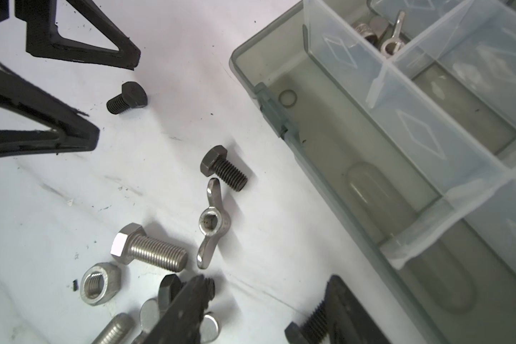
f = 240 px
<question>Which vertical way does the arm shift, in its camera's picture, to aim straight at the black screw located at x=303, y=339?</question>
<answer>Direction: down.</answer>
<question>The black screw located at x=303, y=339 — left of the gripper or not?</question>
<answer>Nope.</answer>
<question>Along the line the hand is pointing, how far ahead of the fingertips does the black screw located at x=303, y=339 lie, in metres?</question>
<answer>0.013 m ahead.</answer>
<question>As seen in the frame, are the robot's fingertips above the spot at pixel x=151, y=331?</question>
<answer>Yep.</answer>
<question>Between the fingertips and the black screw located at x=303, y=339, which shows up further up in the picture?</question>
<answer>In the picture, the fingertips appear further up.</answer>
